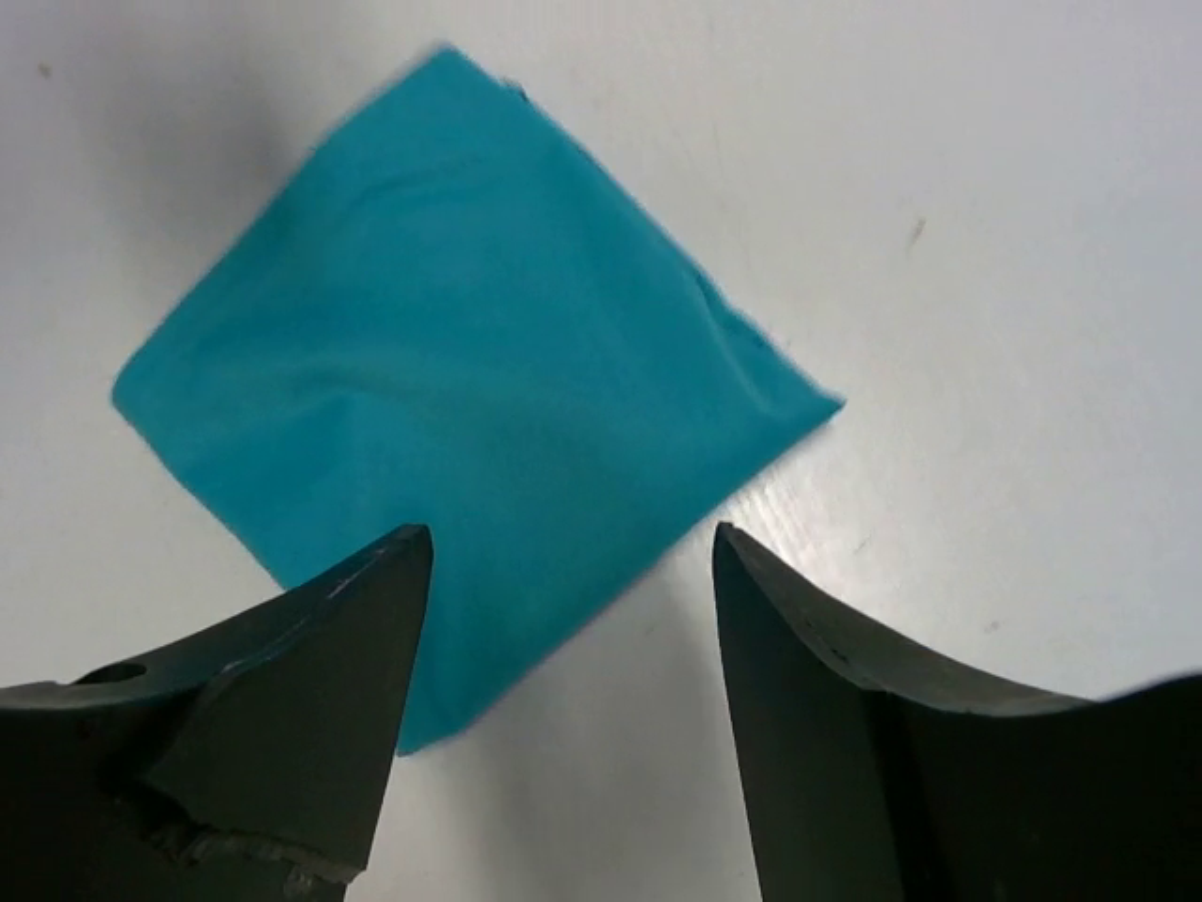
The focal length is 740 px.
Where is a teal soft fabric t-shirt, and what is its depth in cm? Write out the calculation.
Location: (453, 337)
Endpoints: (288, 184), (627, 584)
Size in the image = √((627 − 288)² + (584 − 184)²) = 524 px
True size ≈ 19.5 cm
Distance from the camera = focal length × true size ÷ size in the image = 740 × 19.5 ÷ 524 = 27.5 cm
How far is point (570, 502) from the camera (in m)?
0.257
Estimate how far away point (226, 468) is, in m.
0.278
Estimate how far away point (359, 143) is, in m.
0.269
